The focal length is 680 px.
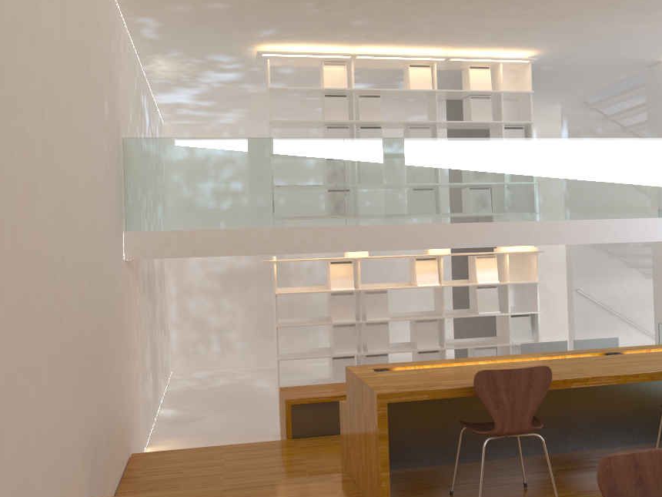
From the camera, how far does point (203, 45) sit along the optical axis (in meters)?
6.71

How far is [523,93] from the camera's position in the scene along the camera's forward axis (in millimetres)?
7356

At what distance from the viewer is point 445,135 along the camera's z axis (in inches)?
454

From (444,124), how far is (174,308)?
18.2ft

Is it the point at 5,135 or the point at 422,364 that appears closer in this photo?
the point at 5,135

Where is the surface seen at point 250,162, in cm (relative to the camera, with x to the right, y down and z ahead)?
(-68, -72, 576)

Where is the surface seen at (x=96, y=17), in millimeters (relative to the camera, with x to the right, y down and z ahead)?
(-1525, -1504, 4493)

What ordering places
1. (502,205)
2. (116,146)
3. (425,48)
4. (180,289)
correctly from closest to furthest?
1. (116,146)
2. (502,205)
3. (425,48)
4. (180,289)

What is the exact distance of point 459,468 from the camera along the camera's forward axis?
3879 mm

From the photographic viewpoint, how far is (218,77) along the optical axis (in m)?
7.97

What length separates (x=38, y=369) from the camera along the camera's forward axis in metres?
2.77

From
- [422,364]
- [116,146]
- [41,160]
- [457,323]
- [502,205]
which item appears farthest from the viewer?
[457,323]

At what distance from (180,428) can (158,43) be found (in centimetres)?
395

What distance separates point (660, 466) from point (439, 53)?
5.97 m

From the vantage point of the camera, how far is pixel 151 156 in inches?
222

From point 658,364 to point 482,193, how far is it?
279 centimetres

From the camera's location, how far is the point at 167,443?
6785mm

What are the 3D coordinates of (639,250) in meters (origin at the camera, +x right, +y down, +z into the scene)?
(4.59, 0.03, 10.01)

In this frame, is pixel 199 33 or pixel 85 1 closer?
pixel 85 1

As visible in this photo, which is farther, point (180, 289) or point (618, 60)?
point (180, 289)

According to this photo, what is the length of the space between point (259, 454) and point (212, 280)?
576 cm

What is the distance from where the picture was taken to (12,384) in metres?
2.41

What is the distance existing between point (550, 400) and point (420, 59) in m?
4.22
